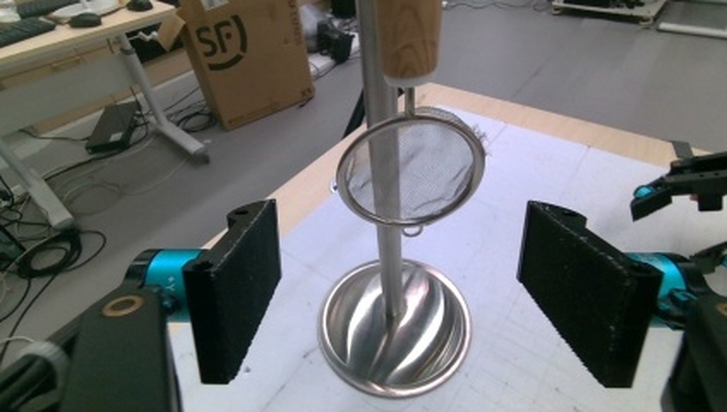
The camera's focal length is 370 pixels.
What's the range from the camera to the spot at column 654, row 224?
=> 43.4 cm or so.
Checking: how far is the spot at column 324, row 64 from my camera right now?
=> Estimated at 223.0 cm.
Is the spot at column 283, row 364 nearer the camera than the spot at column 570, row 60 is? True or false?
=> True.
How far away does the spot at column 462, row 181 sit from the point where this was shot?
=> Approximately 19.2 cm.
I'd like to know the distance between the spot at column 462, row 181 and the spot at column 192, row 115.
=> That's roughly 205.4 cm.
